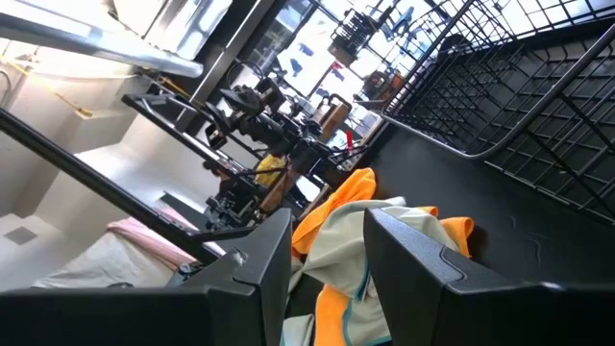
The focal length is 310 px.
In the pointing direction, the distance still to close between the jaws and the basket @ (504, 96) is 0.348 m.
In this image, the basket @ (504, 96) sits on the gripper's right.
